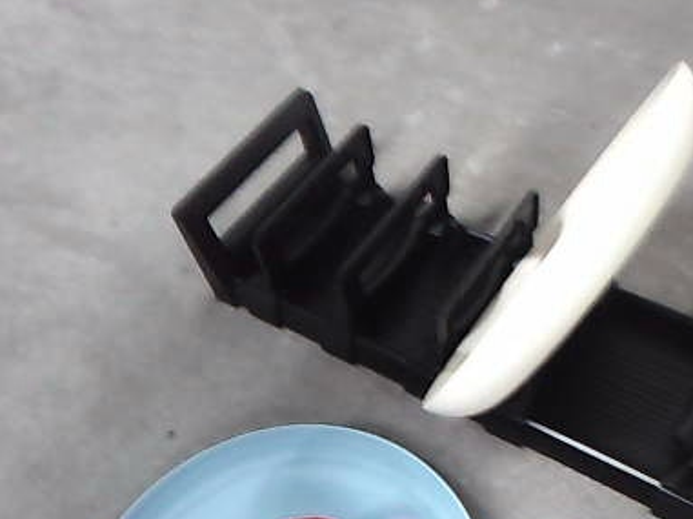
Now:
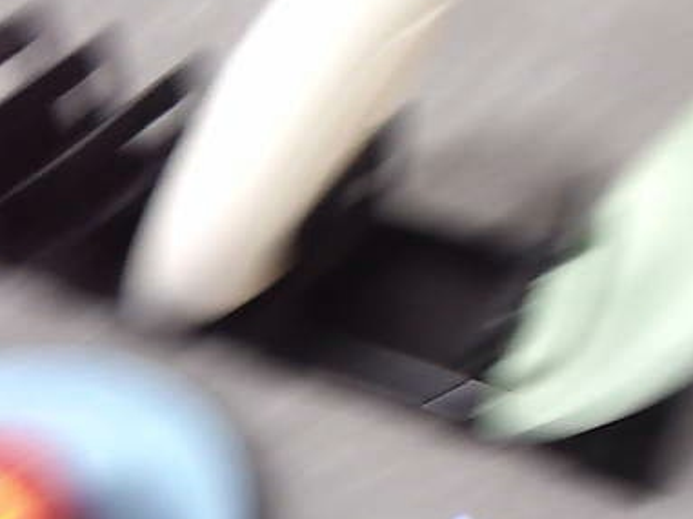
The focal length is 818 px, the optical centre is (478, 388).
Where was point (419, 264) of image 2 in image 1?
[635, 342]
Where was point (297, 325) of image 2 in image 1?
[531, 412]
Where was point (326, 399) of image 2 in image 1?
[549, 473]
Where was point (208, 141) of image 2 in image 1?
[498, 335]
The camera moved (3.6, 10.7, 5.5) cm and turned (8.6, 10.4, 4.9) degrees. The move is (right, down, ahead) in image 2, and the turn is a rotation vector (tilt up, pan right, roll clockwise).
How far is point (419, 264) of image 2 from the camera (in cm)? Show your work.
In image 1: (635, 342)
Lens distortion: small
Without the rotation = (635, 342) rotated by (-8.6, -10.4, -4.9) degrees = (486, 458)
Parallax in y = 458 - 264 = 194 px
Pixels from centre = 458 - 388 = 70 px
Depth = (focal length · move down - pixels from centre · move ahead) / parallax = (818 · 10.7 - 70 · 5.5) / 194 = (8752.6 - 385) / 194 = 8367.6 / 194 = 43.1 cm
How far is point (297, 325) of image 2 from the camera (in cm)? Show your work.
In image 1: (531, 412)
Lens distortion: small
Without the rotation = (531, 412) rotated by (-8.6, -10.4, -4.9) degrees = (389, 539)
Parallax in y = 539 - 325 = 214 px
Pixels from centre = 539 - 388 = 151 px
Depth = (focal length · move down - pixels from centre · move ahead) / parallax = (818 · 10.7 - 151 · 5.5) / 214 = (8752.6 - 830.5) / 214 = 7922.1 / 214 = 37.0 cm
